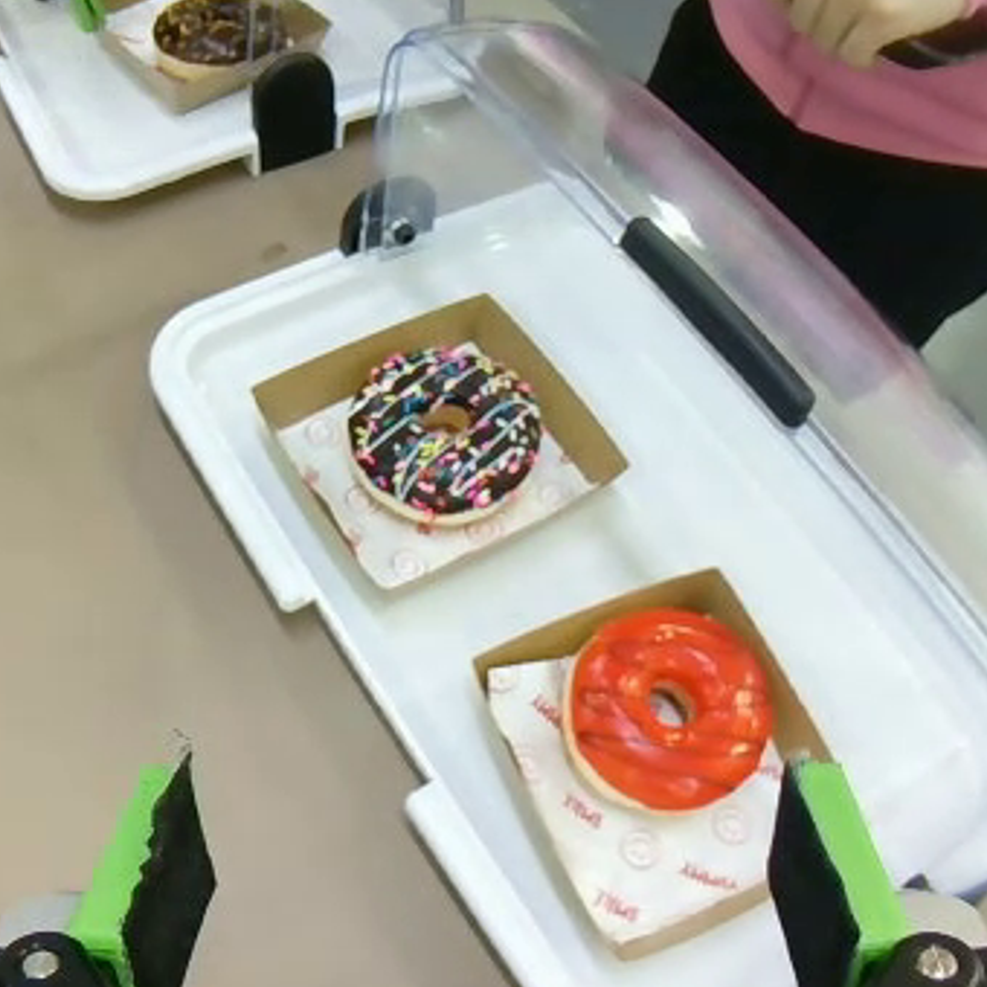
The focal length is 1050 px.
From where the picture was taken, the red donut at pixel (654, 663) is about 17.6 inches away.
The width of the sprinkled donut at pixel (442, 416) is 3.6 inches.
